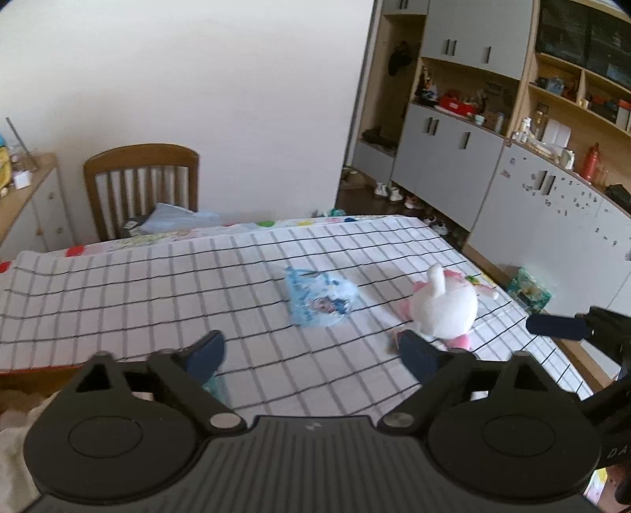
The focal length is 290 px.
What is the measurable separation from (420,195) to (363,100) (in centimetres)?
121.0

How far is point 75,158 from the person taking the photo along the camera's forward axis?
30.21 inches

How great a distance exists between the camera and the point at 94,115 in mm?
723

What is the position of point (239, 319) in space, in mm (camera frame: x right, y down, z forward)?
(-95, 74, 375)

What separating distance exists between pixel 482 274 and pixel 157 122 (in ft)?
3.640

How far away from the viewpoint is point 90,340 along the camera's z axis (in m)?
0.291

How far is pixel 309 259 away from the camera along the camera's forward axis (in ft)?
1.649

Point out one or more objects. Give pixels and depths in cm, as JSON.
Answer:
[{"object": "light blue printed soft pouch", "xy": [320, 298], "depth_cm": 41.7}, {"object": "wooden chair", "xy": [141, 186], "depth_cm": 94.3}, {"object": "checked tablecloth", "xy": [157, 292], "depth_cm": 38.3}]

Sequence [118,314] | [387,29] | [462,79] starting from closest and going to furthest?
[118,314], [462,79], [387,29]

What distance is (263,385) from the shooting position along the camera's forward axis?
11.95 inches

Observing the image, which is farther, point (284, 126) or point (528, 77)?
point (528, 77)

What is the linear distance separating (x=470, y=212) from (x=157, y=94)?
83.46 inches

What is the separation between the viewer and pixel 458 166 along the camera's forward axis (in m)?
1.994

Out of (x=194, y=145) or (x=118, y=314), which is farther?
(x=194, y=145)

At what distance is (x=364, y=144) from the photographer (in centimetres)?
285.8

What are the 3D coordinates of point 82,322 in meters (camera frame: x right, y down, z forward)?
(-0.314, 0.081, 0.306)

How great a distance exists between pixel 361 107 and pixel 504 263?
206.4 centimetres

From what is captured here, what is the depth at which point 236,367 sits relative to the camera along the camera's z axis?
31.6 centimetres
